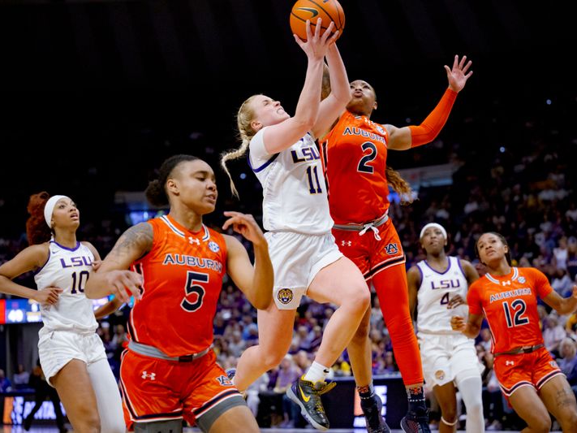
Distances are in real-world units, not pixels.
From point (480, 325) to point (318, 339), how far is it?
22.6 ft

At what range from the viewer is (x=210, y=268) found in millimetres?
4294

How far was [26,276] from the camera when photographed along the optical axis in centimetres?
2079

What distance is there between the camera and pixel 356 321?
4901 mm

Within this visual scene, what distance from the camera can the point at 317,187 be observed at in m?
5.15

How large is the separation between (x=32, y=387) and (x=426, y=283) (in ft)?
36.6

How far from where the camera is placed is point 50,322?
625 cm

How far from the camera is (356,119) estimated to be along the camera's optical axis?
19.3 ft

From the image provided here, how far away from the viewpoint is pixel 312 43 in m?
4.65

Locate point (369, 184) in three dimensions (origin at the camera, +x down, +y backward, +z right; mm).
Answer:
(-248, -5685, 620)

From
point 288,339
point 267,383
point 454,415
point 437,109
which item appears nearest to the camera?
point 288,339

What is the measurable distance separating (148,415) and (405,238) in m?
14.6

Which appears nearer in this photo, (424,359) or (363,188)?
(363,188)

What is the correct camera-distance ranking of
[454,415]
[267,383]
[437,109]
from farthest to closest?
1. [267,383]
2. [454,415]
3. [437,109]

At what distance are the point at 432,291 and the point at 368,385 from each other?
3.20m

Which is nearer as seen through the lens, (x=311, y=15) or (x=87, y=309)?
(x=311, y=15)

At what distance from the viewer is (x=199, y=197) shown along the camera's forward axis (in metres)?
4.40

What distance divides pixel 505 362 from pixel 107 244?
52.4 feet

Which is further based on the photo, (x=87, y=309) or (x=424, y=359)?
(x=424, y=359)

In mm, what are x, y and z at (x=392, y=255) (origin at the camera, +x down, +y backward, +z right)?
(293, -5609, 783)

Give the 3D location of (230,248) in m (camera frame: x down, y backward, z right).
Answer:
(0.19, -4.54, -0.36)

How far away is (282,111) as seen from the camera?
211 inches

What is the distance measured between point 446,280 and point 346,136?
11.5 feet
